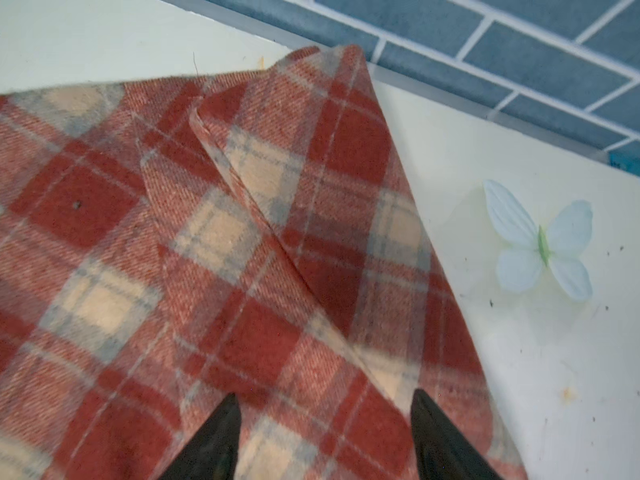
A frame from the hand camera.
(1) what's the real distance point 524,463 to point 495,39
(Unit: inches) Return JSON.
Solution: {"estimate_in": 11.2}
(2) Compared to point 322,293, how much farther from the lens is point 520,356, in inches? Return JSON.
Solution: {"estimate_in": 1.8}
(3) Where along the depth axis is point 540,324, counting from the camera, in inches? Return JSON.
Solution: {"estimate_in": 8.1}
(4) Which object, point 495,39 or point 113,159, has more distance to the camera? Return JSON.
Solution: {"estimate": "point 495,39"}
